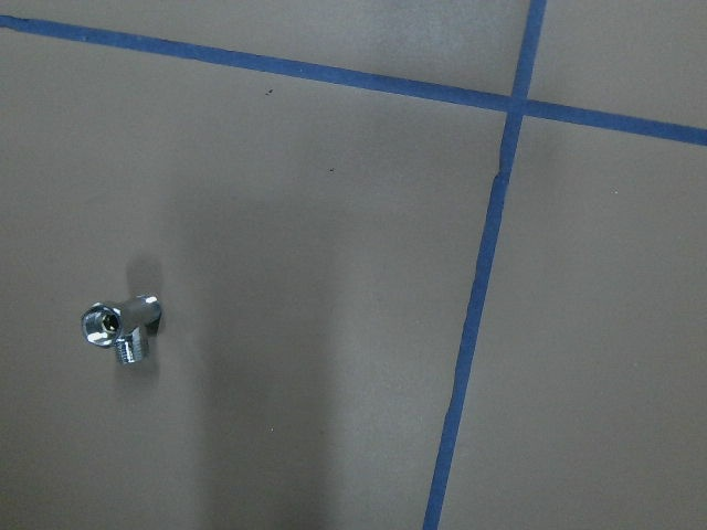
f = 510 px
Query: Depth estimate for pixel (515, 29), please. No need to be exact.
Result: From the lens, pixel (515, 29) is about 13 in away.
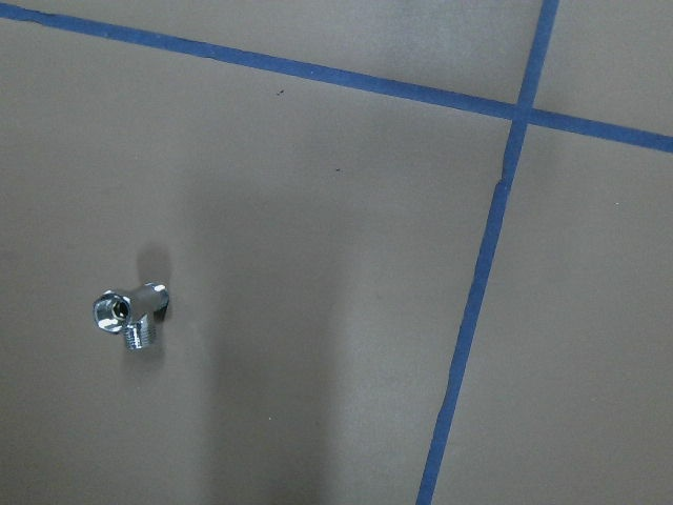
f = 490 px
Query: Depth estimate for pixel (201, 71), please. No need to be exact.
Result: From the lens, pixel (201, 71) is about 13 in away.
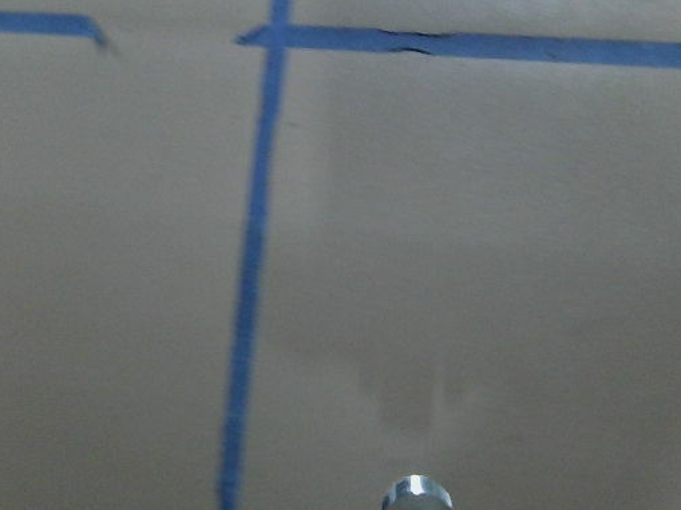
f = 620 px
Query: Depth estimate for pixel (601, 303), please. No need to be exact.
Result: From the lens, pixel (601, 303) is about 9 in away.
